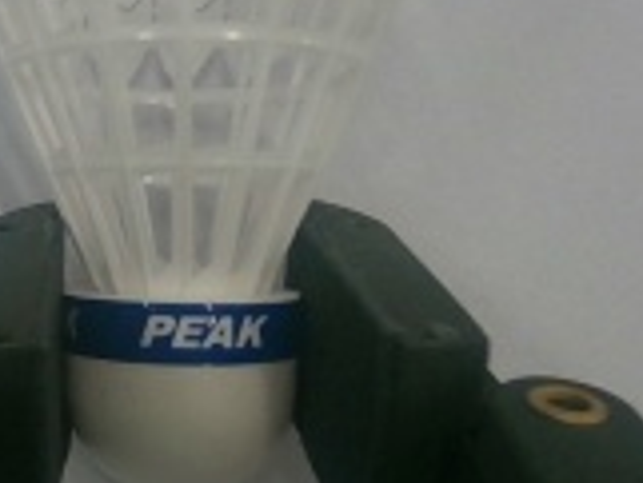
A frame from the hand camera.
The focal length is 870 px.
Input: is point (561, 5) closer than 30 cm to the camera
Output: Yes.
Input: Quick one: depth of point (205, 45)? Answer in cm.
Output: Somewhere near 8.3 cm.
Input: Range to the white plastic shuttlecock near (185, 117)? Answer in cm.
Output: It's about 8.4 cm away.
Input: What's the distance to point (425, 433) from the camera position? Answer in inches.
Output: It's 3.1 in away.
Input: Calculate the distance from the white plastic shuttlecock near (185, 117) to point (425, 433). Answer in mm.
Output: approx 37 mm
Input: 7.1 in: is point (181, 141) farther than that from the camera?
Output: No.
